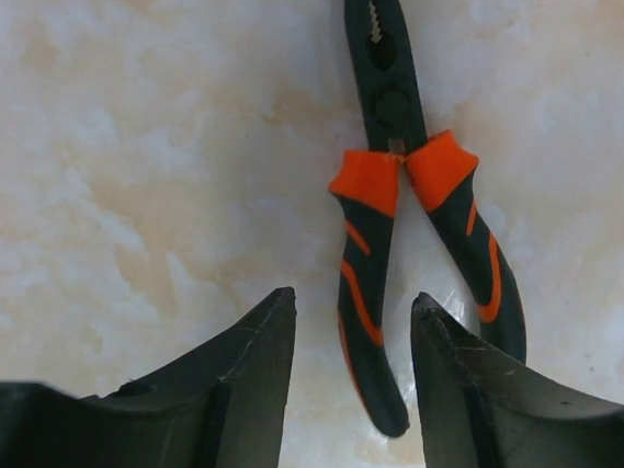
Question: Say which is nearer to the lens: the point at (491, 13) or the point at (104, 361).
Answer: the point at (491, 13)

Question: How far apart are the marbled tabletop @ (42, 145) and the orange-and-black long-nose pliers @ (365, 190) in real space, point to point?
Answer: 10.1 cm

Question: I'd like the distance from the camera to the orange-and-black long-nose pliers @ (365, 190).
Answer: 13.6 cm

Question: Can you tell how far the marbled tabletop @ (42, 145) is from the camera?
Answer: 15.2 cm

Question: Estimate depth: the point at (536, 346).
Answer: 16.3 cm

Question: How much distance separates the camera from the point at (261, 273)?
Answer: 16.0 cm

